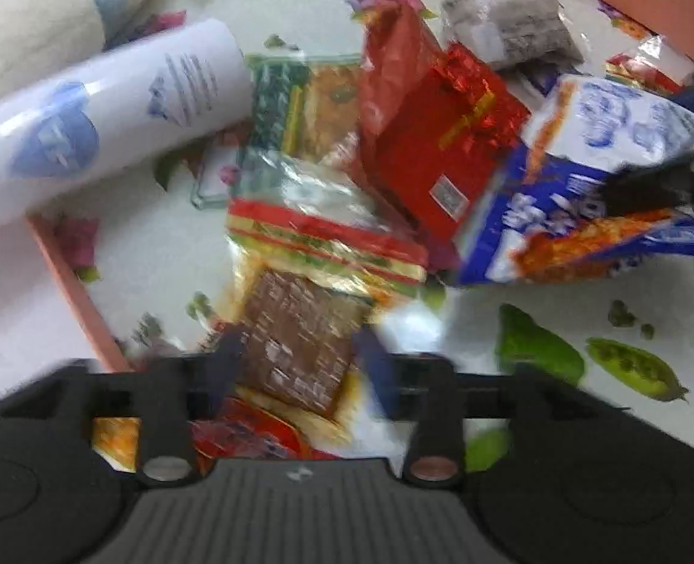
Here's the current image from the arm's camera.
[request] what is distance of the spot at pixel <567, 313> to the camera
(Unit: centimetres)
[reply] around 17.7 cm
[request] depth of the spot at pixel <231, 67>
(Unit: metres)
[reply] around 0.190 m
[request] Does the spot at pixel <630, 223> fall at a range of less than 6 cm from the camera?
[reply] no
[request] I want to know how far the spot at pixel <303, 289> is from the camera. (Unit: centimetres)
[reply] around 19.2 cm
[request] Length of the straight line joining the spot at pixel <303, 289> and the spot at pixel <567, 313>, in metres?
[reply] around 0.114 m
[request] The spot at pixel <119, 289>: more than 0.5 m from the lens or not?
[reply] no
